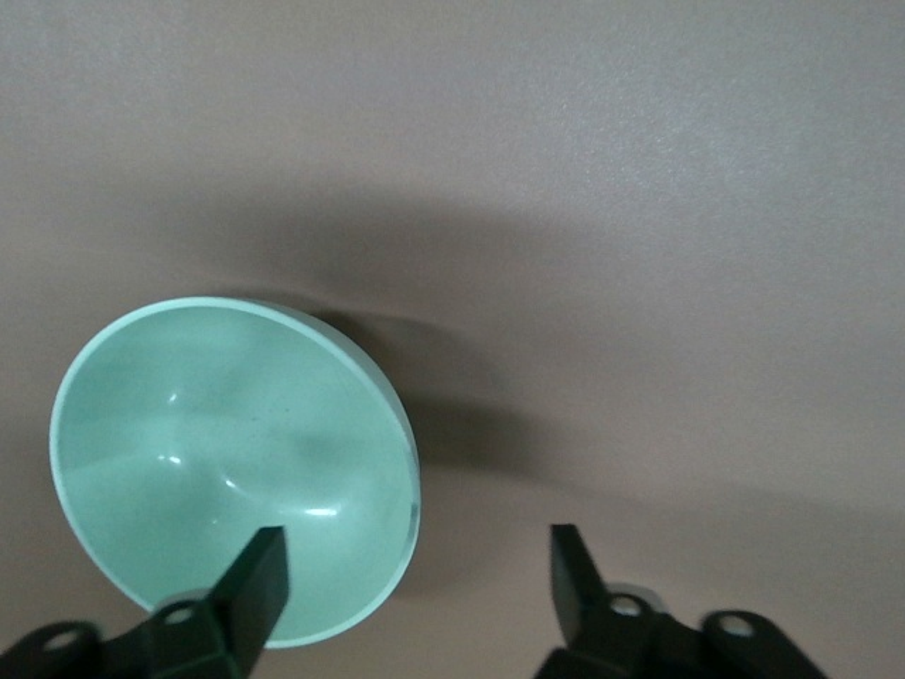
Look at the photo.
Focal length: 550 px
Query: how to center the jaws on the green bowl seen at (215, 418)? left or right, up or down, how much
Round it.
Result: left: 4 inches, up: 1 inch
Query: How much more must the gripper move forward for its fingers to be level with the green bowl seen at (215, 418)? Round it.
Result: 3 inches
